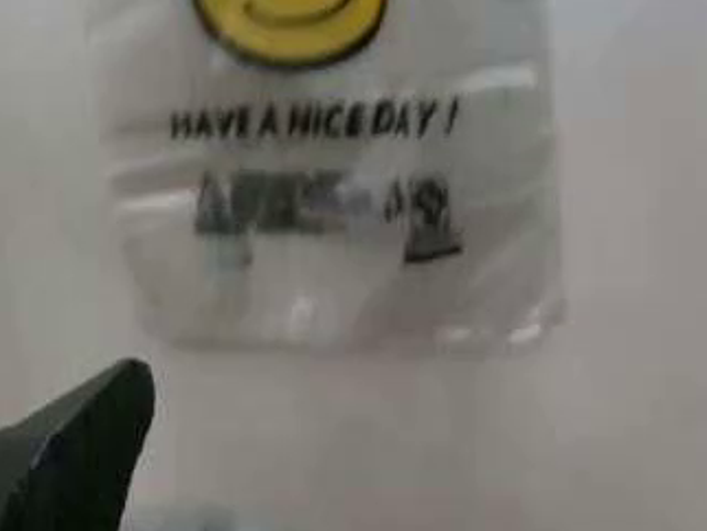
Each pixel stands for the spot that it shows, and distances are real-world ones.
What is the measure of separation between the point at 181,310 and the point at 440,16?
24.5 centimetres

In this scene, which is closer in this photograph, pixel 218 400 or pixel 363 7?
pixel 363 7

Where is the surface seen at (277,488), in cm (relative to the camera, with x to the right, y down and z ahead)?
(-5.9, 13.1, 55.0)

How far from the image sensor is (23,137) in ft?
1.737

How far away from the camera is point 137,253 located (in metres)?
0.528

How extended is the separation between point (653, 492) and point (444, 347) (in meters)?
0.160

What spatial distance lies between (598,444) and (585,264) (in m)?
0.097

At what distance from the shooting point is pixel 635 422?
460mm

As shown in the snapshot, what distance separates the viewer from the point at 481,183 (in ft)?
1.441

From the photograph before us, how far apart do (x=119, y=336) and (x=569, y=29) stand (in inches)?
14.21

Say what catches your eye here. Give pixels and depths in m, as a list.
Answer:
- garbage bag [328, 126]: 0.457 m

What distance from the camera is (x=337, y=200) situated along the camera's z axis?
0.471m

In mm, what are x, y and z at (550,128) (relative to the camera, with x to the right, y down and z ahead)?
(116, -60, 427)

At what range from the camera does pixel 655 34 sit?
40.3cm

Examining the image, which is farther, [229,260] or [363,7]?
[229,260]

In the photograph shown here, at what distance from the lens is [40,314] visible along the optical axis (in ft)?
1.859

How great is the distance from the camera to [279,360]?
20.45 inches
